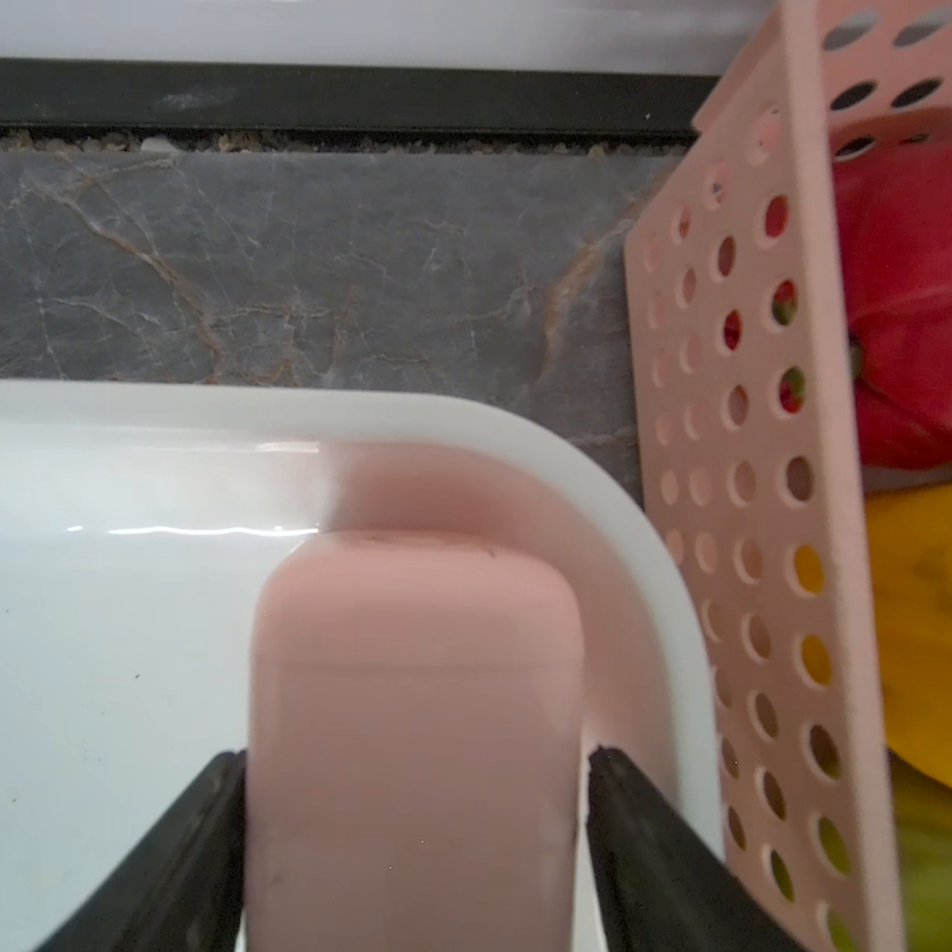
in the photo, which way should the gripper shift sideways to get in line with the pink basket at (851, 77)? -> right
Does forward motion of 6 centimeters put the gripper's fingertips on the near side of the point level with the pink basket at (851, 77)? -> yes
In the camera frame, which vertical direction should the end effector take to move toward the pink basket at (851, 77): up or down? -> up
